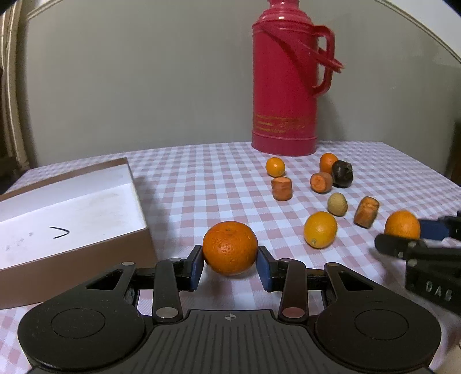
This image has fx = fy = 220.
Q1. Suppose a radar at the camera lens pinged once. Would the echo off the red flask arrive after the echo off the orange located at (229, 247)?
A: no
B: yes
A1. B

Q2. In OpenGL-style texture coordinates with v = 0 at the bottom of the image, which has the smaller v, the red flask or the orange located at (229, 247)?
A: the red flask
B: the orange
A2. B

Q3. In the OpenGL convention, where the camera looks down the negative z axis, which object has a z value nearer to zero, the orange located at (229, 247) or the red flask?
A: the orange
B: the red flask
A3. A

